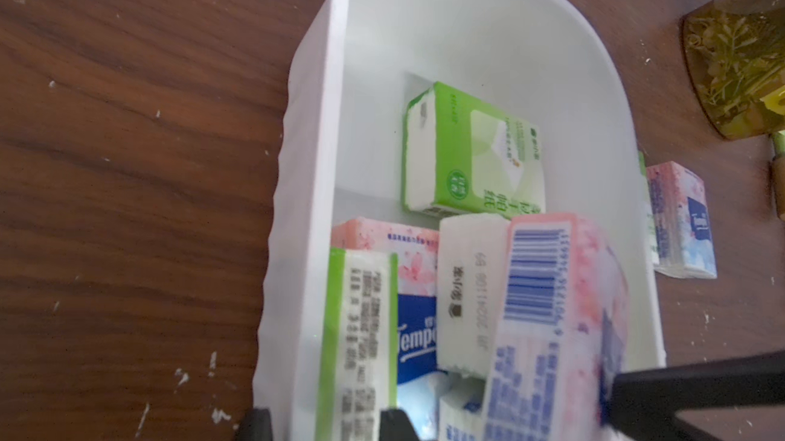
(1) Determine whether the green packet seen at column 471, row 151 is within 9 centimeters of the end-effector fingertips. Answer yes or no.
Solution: no
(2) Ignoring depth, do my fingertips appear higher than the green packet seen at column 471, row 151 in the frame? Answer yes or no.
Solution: No.
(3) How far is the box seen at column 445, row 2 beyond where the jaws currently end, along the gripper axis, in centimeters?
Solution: About 13.0 centimeters, forward only.
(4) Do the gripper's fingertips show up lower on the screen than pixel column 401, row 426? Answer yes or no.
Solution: No.
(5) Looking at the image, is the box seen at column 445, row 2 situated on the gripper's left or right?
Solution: Easy: right.
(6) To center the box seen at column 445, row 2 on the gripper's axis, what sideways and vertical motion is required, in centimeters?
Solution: Move the gripper 4.8 centimeters to the right and 7.5 centimeters up.
